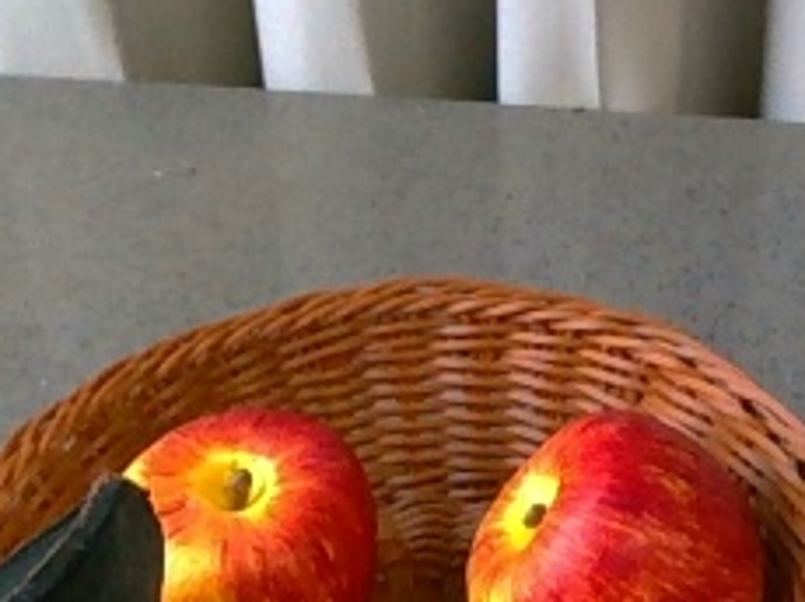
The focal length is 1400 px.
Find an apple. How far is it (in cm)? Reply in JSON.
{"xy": [614, 540], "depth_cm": 32.6}
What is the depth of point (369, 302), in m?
0.43
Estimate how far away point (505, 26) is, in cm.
68.3
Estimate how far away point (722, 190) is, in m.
0.64
